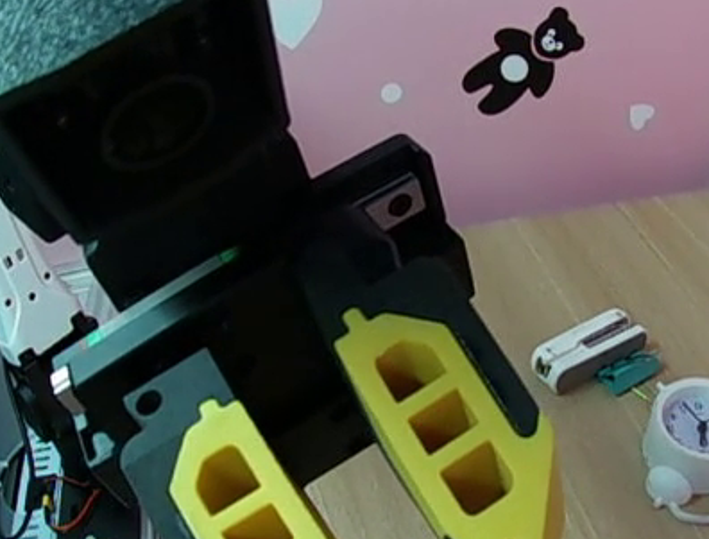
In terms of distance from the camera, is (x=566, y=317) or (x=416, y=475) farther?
(x=566, y=317)

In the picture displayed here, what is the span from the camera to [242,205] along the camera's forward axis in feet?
0.529

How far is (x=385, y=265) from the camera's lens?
0.151m

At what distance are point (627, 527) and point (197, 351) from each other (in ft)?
1.467

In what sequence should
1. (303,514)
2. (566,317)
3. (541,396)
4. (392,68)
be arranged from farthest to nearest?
(392,68) → (566,317) → (541,396) → (303,514)

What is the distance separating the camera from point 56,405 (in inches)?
19.21

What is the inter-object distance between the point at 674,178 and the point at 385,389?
0.897 meters

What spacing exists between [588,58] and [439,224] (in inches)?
28.52

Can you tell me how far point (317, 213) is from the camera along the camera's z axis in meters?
0.167

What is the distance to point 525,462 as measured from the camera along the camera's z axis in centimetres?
12.7

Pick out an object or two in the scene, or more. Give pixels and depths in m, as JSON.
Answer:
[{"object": "white-and-green block", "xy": [595, 350], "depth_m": 0.610}, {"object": "small white clock", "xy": [699, 432], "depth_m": 0.523}]

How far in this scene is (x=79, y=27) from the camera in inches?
3.29

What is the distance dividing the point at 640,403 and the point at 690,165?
0.457m

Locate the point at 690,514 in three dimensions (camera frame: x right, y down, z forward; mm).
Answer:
(241, 178, 489)

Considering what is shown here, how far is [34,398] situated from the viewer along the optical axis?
485 mm

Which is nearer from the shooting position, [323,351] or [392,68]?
[323,351]

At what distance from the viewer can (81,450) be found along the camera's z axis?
51.1 cm

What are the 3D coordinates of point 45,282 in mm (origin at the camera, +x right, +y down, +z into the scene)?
(-212, 6, 479)
